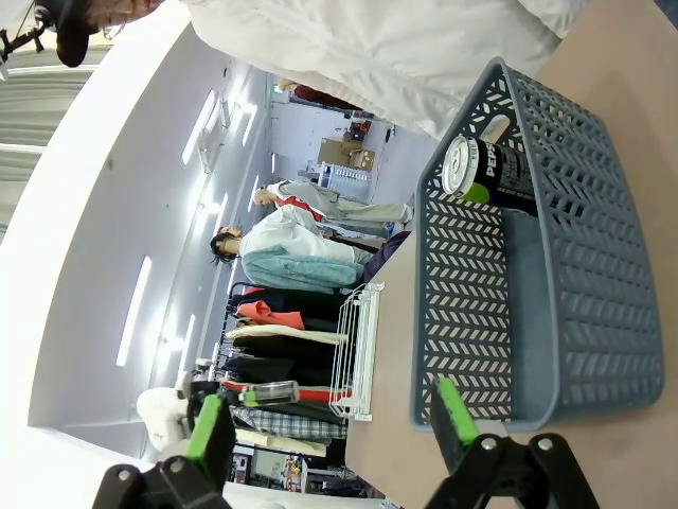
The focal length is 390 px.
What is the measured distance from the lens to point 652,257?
0.264 meters

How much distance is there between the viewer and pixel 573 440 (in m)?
0.322

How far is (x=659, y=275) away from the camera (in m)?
0.253

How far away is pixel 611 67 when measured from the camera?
32.8 centimetres

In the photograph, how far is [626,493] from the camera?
0.218 meters

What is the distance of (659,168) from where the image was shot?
0.262 metres

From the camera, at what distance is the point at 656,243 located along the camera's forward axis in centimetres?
26.3
